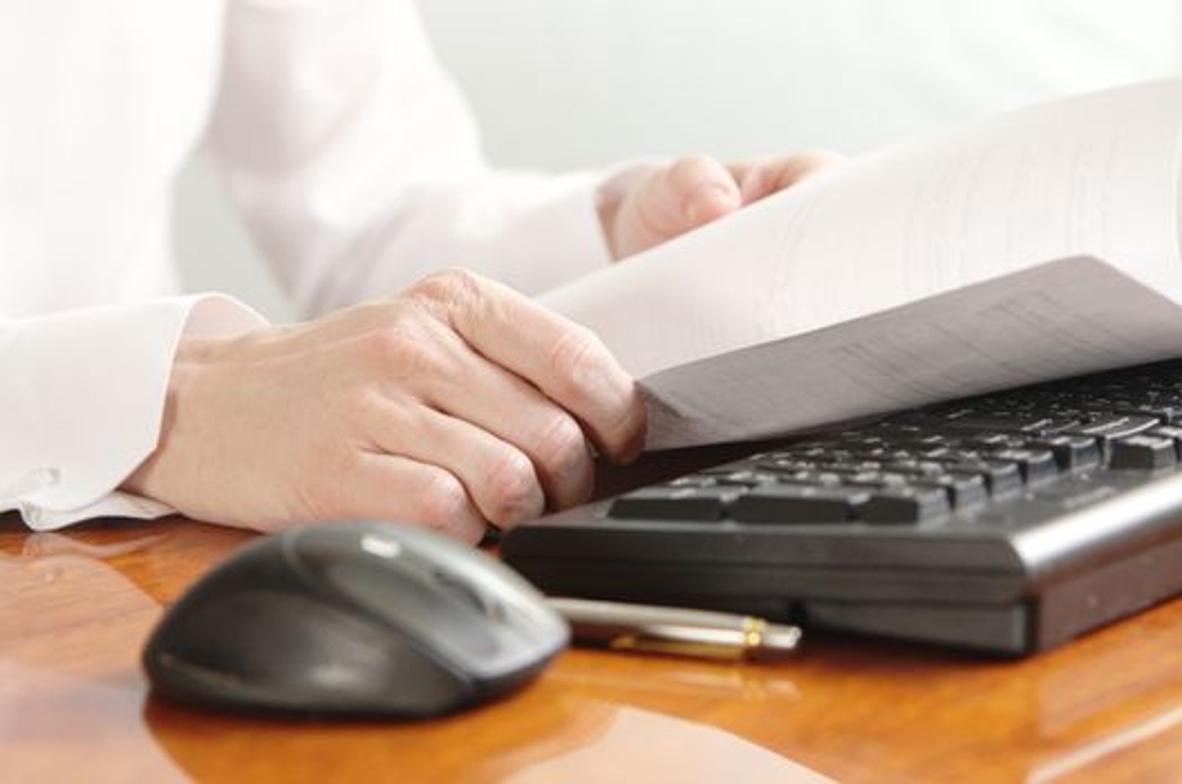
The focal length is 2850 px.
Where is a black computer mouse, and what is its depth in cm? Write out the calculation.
Position in the image: (354, 626)
Endpoints: (148, 639), (565, 621)
Apparent size = √((565 − 148)² + (639 − 621)²) = 417 px
True size ≈ 9.8 cm
Depth = focal length × true size ÷ apparent size = 2850 × 9.8 ÷ 417 = 67.0 cm
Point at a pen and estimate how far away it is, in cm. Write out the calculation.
Position in the image: (674, 630)
Endpoints: (547, 601), (798, 641)
Apparent size = √((798 − 547)² + (641 − 601)²) = 254 px
True size ≈ 6.4 cm
Depth = focal length × true size ÷ apparent size = 2850 × 6.4 ÷ 254 = 71.8 cm
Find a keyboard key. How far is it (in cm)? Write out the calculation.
Position in the image: (798, 505)
Endpoints: (730, 507), (869, 496)
Apparent size = √((869 − 730)² + (507 − 496)²) = 139 px
True size ≈ 3.6 cm
Depth = focal length × true size ÷ apparent size = 2850 × 3.6 ÷ 139 = 73.8 cm
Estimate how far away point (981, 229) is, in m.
0.89
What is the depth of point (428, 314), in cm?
89.5
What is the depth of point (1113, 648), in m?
0.72
